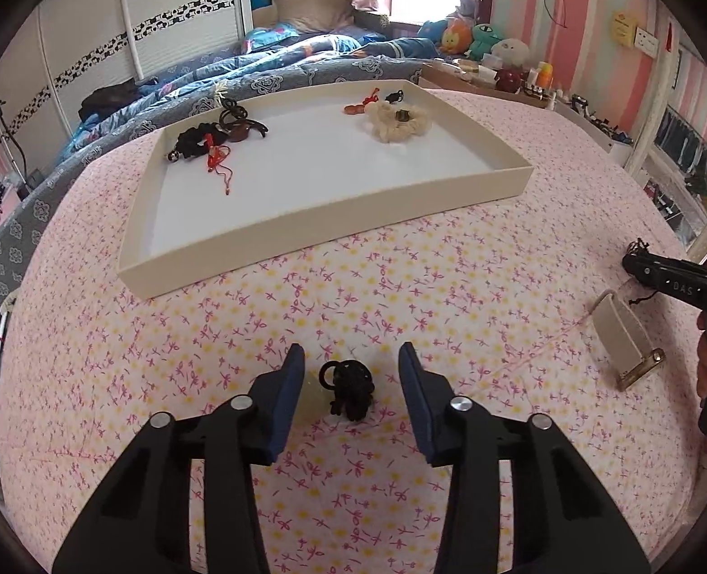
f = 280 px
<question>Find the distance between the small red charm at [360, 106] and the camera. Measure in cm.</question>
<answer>Its depth is about 29.7 cm.</answer>
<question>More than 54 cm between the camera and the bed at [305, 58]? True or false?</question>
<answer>true</answer>
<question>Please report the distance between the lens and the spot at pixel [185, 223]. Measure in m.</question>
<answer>About 0.193 m from the camera.</answer>
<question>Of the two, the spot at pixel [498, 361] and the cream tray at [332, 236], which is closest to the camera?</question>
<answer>It's the spot at pixel [498, 361].</answer>
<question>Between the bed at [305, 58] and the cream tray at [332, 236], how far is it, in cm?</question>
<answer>They're about 130.8 cm apart.</answer>
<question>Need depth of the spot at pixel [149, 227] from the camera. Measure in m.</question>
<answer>0.183 m.</answer>
